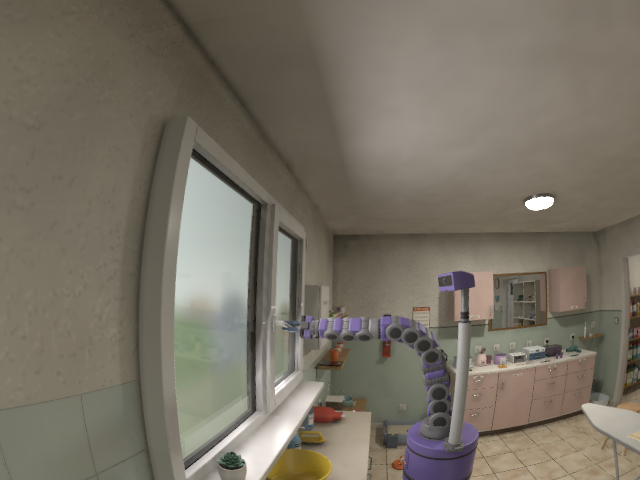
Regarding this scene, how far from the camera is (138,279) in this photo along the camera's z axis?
58.1 centimetres

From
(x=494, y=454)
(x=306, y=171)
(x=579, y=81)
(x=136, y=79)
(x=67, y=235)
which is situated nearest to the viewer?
(x=67, y=235)

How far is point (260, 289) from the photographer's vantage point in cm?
116.8

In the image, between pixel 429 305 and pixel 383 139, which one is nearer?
pixel 383 139

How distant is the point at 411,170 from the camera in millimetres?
1734

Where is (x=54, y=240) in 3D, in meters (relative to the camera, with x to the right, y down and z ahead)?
(-0.458, 0.001, 0.361)

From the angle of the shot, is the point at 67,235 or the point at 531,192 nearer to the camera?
the point at 67,235

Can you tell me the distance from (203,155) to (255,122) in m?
0.564

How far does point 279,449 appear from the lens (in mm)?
836

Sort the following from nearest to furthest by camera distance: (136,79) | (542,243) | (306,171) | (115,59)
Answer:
1. (115,59)
2. (136,79)
3. (306,171)
4. (542,243)

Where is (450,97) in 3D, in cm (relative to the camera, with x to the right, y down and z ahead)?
(52.3, -57.1, 100.2)

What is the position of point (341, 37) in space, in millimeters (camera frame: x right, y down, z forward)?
(66, -625, 757)

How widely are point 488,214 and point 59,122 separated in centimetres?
309.0

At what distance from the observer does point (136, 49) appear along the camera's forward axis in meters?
0.502

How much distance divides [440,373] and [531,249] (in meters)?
3.151

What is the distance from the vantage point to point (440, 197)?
219.4cm

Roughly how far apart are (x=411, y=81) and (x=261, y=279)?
97.2 cm

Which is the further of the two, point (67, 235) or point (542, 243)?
point (542, 243)

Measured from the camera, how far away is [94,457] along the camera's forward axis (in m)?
0.347

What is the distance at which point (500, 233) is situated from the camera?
3.328m

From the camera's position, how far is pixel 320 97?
3.528 feet

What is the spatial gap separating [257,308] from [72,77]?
1.016 m

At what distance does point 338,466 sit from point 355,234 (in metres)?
2.822
